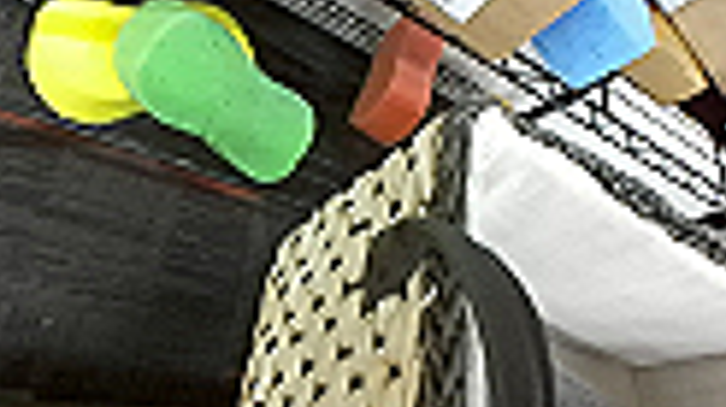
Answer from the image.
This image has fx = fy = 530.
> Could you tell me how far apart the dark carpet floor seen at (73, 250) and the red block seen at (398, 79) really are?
478 mm.
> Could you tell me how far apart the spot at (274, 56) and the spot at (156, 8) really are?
413 mm.
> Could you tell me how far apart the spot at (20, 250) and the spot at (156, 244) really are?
150 mm.
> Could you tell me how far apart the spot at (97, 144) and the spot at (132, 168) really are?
51 mm.
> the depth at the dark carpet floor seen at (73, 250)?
674 mm.
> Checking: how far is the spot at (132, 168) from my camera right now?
746 mm.
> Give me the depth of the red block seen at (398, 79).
766 mm.
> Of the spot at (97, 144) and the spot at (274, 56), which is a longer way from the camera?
The spot at (274, 56).
